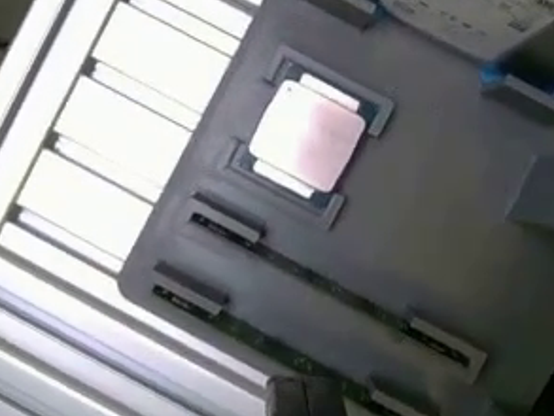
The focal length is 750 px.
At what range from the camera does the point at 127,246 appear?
1.161ft

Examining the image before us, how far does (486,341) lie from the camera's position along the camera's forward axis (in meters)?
0.345

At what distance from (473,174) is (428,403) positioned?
10.6cm

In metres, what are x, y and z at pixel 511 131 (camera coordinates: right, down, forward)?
(0.106, -0.035, 0.340)

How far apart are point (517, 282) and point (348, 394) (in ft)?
0.300

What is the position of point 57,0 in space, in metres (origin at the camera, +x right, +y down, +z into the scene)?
(-0.105, -0.099, 0.348)

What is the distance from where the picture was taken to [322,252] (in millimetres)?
345

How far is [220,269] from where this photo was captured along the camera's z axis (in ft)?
1.134

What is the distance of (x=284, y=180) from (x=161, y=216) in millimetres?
61

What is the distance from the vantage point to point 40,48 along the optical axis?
0.350 m

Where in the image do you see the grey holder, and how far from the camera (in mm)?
(549, 135), 340 mm

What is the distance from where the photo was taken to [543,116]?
32.0cm

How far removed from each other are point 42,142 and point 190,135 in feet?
0.236

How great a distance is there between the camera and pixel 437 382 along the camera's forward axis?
0.345 meters

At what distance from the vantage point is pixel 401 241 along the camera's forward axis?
0.343 metres

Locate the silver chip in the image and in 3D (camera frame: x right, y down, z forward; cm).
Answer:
(307, 135), at (1.3, -3.2, 32.8)
